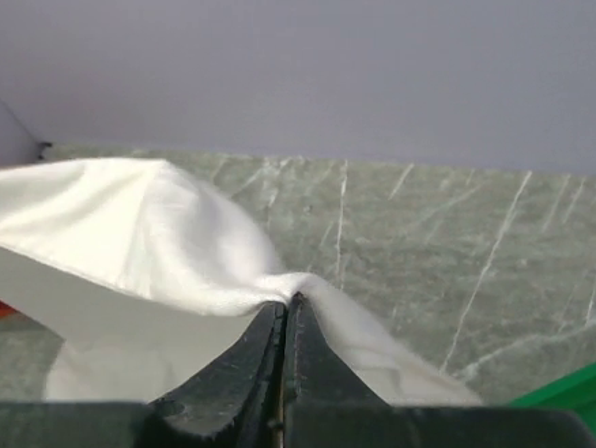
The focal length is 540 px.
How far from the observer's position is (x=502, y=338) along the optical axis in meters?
0.567

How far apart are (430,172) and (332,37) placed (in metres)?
0.225

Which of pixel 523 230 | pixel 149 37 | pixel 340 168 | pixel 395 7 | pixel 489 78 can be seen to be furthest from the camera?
pixel 340 168

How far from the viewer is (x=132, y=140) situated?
0.883 m

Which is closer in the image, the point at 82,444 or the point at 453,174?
the point at 82,444

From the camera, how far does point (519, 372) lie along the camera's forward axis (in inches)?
21.41

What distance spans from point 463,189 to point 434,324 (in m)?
0.187

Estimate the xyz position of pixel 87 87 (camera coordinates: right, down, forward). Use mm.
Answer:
(-309, -200, 798)

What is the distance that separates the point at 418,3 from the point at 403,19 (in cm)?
2.5

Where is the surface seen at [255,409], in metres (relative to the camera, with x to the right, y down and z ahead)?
(-0.006, 0.027, 0.077)

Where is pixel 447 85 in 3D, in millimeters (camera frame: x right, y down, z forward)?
(167, -155, 600)

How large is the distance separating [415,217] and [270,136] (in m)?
0.240

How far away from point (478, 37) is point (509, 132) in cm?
14.0

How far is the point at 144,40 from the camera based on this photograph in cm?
67.8

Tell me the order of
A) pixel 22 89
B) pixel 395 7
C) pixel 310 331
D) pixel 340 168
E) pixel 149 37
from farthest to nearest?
pixel 22 89 → pixel 340 168 → pixel 149 37 → pixel 395 7 → pixel 310 331

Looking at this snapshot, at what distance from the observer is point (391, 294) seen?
62.7 cm

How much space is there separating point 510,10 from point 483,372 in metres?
0.360

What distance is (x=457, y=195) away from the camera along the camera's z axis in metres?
0.678

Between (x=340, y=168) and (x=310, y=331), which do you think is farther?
(x=340, y=168)

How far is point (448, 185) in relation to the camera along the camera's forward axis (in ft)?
2.261

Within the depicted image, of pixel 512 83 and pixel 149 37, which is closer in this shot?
pixel 512 83

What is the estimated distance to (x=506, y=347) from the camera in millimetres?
560

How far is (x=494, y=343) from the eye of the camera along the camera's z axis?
566 mm
